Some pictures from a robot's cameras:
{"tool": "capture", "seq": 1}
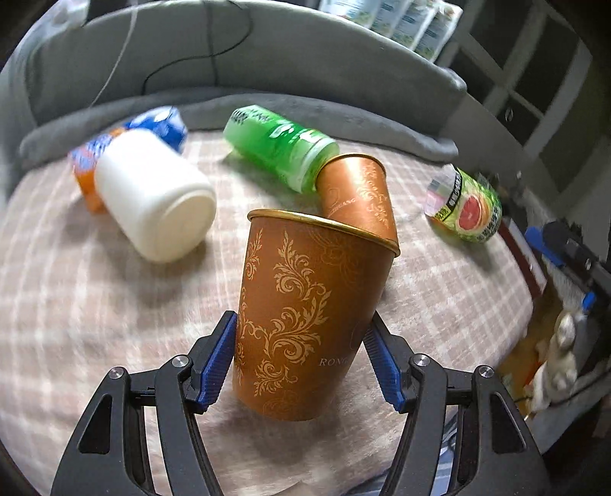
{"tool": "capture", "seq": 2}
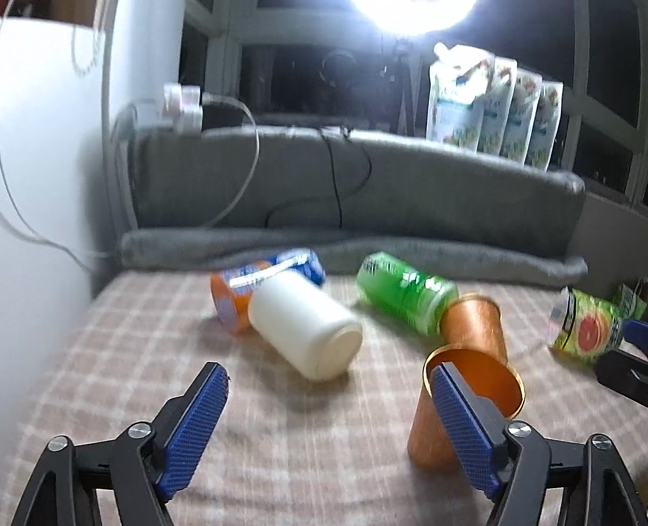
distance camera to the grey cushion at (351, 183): 44.5 centimeters
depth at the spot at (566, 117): 107.7 centimeters
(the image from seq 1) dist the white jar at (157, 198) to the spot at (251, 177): 13.7 centimeters
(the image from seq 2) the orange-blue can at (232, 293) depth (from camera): 29.3 centimeters
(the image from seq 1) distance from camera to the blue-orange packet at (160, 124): 16.5 centimeters
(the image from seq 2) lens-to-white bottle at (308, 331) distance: 24.9 centimeters
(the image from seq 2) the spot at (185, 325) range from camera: 32.3 centimeters
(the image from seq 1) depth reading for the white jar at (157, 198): 11.3 centimeters
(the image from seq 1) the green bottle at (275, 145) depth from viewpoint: 20.2 centimeters
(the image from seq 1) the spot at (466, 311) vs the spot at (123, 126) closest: The spot at (123, 126)
